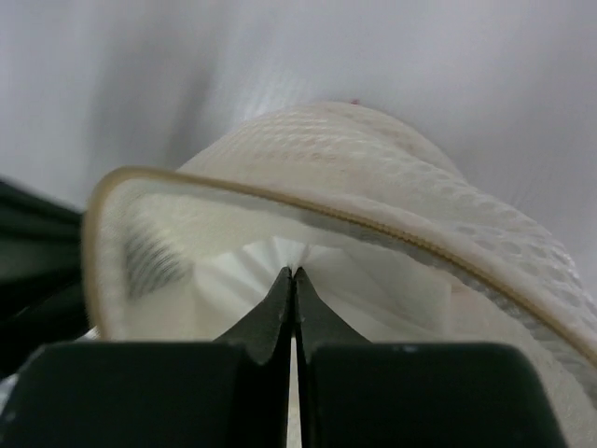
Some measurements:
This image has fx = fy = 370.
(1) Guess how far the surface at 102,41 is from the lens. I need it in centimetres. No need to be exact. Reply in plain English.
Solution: The z-distance from the camera to the surface at 102,41 is 20 cm.
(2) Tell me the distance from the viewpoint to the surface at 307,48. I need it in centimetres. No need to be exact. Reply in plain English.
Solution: Looking through the camera, the surface at 307,48 is about 18 cm away.
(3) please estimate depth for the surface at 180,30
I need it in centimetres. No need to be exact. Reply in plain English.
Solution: The surface at 180,30 is at a depth of 19 cm.
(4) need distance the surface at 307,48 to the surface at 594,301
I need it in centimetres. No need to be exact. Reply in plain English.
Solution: The distance separating the surface at 307,48 and the surface at 594,301 is roughly 19 cm.
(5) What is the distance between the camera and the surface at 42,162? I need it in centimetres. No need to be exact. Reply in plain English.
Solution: The estimated depth of the surface at 42,162 from the camera is 22 cm.
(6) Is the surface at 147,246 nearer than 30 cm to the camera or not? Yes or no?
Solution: yes
